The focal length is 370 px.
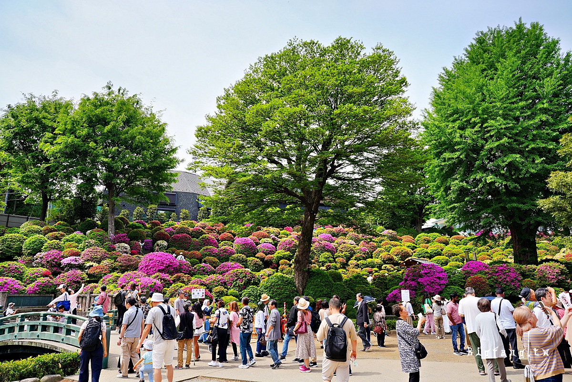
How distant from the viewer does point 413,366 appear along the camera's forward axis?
18.6ft

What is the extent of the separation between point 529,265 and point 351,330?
1694 centimetres

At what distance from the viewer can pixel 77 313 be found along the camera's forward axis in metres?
15.9

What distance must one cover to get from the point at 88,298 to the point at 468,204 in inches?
772

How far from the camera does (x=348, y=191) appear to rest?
1756cm

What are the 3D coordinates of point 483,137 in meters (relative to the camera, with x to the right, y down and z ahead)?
(10.27, -2.79, 19.28)

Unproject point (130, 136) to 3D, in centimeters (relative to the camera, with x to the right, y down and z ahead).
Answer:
(-1089, -382, 2591)

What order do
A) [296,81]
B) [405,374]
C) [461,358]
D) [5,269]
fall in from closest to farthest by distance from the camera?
[405,374], [461,358], [296,81], [5,269]

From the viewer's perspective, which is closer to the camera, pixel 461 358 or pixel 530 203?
pixel 461 358

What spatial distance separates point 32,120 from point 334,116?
24.7m

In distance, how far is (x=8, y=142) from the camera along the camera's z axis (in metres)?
27.5

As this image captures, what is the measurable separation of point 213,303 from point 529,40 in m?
21.7

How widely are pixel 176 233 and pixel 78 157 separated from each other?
28.0ft

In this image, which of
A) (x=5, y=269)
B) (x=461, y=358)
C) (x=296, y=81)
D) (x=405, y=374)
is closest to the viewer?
(x=405, y=374)

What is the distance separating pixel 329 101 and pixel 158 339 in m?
12.5

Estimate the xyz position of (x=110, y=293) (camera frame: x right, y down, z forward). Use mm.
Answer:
(-8039, 4714, 16984)

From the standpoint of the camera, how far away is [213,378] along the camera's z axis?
8.03 meters

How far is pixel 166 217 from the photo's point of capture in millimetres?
38500

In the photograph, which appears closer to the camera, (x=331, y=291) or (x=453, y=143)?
(x=331, y=291)

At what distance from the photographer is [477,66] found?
2125cm

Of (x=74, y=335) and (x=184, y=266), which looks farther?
(x=184, y=266)

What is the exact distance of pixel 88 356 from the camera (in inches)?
281

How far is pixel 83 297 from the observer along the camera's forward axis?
17.0 meters
